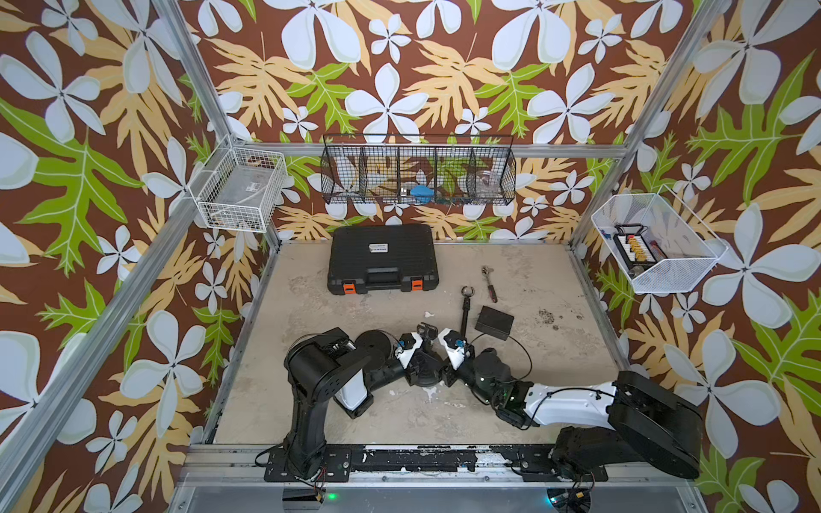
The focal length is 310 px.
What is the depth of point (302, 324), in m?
1.006
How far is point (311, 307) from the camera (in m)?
1.050
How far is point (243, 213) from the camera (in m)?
0.781
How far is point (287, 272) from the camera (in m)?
1.160
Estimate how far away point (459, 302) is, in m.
1.058
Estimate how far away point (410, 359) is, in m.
0.780
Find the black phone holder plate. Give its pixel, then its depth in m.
(496, 323), 0.960 m
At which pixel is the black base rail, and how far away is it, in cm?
(303, 467), 64.0 cm
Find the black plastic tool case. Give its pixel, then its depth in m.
(362, 257), 1.087 m
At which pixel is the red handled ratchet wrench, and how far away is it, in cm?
(485, 269), 112.0 cm
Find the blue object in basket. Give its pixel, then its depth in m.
(423, 194), 0.965 m
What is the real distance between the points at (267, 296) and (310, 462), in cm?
60.4
